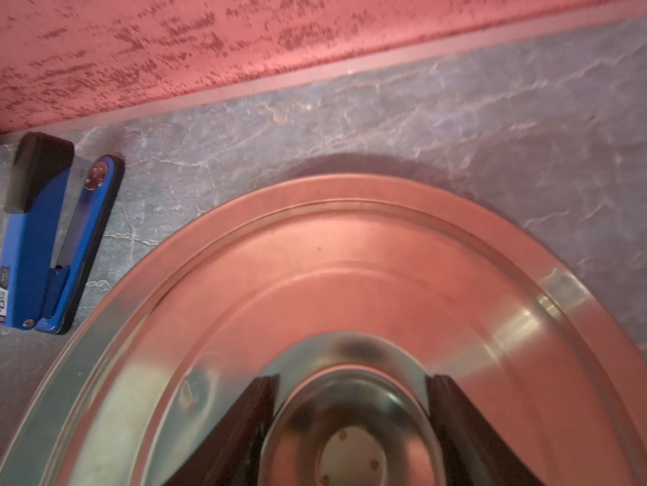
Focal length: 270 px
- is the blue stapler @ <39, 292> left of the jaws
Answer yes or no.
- yes
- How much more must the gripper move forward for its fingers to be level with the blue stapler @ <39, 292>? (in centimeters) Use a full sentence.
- Depth-wise, along the approach, the blue stapler @ <39, 292> lies in front of the fingers by 10.9 centimeters.
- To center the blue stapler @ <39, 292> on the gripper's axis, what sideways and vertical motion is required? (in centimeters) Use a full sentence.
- To center the blue stapler @ <39, 292> on the tool axis, the gripper moves 24.5 centimeters left and 4.4 centimeters down.
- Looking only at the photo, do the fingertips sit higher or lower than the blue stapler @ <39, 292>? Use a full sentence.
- In the photo, the fingertips appear lower than the blue stapler @ <39, 292>.
